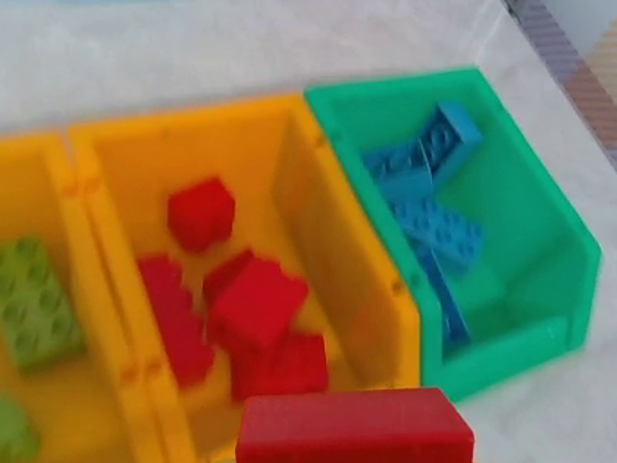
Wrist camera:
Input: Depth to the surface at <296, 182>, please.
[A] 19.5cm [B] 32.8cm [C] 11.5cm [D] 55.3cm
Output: [B] 32.8cm
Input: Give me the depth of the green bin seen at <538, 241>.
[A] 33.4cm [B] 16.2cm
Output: [A] 33.4cm
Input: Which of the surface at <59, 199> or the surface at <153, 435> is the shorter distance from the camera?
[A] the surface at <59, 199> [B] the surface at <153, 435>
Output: [B] the surface at <153, 435>
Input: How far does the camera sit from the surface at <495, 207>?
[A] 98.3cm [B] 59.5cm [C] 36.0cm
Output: [C] 36.0cm
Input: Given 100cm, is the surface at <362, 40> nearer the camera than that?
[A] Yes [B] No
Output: [A] Yes
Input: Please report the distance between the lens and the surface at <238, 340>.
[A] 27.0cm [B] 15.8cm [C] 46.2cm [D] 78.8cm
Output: [A] 27.0cm
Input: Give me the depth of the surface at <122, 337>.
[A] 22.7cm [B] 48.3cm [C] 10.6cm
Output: [A] 22.7cm
